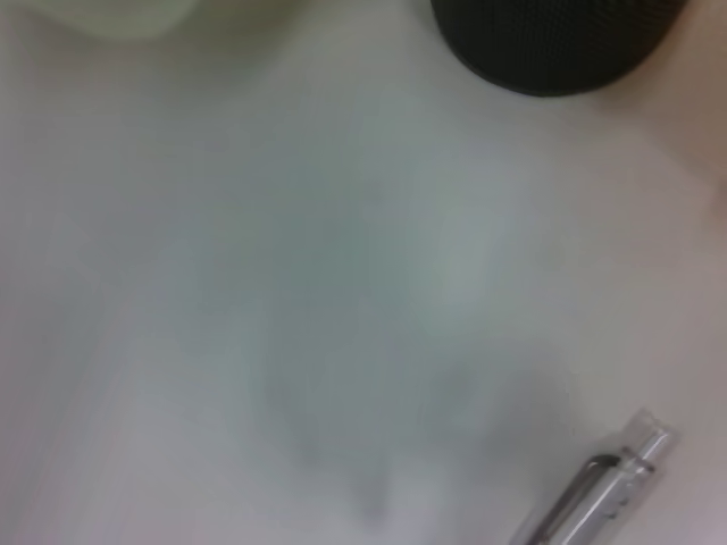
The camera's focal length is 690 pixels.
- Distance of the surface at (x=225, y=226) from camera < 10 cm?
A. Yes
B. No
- B. No
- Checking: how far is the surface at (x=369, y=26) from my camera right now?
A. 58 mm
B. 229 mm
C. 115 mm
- B. 229 mm
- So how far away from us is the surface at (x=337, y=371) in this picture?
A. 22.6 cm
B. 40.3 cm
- A. 22.6 cm
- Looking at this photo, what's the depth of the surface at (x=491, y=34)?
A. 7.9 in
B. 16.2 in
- A. 7.9 in
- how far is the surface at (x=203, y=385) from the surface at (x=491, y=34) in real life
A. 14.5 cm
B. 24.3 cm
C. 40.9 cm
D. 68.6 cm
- A. 14.5 cm
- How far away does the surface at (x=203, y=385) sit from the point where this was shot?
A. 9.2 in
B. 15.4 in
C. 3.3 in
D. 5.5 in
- A. 9.2 in
